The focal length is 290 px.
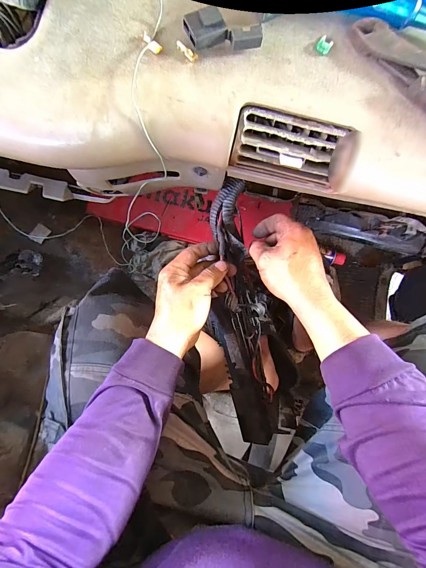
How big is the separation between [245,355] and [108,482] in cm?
22.7

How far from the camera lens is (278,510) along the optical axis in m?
0.33

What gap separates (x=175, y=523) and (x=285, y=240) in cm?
34.3

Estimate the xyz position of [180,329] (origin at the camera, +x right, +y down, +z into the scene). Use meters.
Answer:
(-0.038, 0.052, 0.332)

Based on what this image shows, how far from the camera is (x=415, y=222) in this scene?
1.457 ft

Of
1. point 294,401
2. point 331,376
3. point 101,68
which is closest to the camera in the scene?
point 101,68

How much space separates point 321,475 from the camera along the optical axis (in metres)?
0.34

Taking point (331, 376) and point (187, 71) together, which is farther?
point (331, 376)

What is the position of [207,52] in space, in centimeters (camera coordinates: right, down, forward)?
(-0.5, -19.4, 24.1)

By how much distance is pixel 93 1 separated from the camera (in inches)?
9.44

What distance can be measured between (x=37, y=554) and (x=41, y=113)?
1.168 feet

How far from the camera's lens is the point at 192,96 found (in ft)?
0.78

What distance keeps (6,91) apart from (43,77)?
31 millimetres

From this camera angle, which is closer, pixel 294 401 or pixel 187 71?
pixel 187 71

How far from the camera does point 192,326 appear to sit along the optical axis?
33.6 centimetres

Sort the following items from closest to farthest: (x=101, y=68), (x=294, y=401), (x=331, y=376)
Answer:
1. (x=101, y=68)
2. (x=331, y=376)
3. (x=294, y=401)

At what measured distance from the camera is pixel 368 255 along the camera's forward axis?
80.3 cm

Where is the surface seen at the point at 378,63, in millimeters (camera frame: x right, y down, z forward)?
(142, -189, 248)

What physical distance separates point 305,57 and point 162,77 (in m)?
0.12

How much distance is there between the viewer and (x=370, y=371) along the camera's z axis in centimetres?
27.7

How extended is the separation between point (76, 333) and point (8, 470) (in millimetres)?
213

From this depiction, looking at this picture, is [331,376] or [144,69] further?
[331,376]

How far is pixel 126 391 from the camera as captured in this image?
1.005 ft
